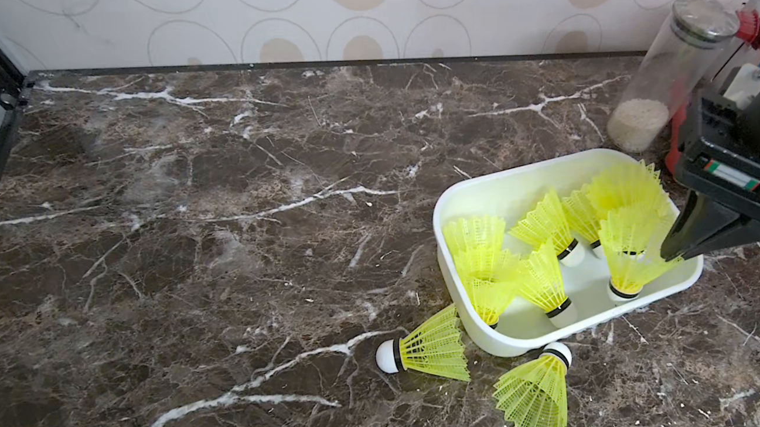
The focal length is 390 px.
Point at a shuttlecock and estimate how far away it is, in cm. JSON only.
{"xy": [429, 351], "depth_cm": 32.3}
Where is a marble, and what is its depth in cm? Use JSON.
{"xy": [206, 251], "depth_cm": 38.5}
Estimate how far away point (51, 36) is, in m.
0.463
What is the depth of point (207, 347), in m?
0.344
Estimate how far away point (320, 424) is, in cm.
32.7
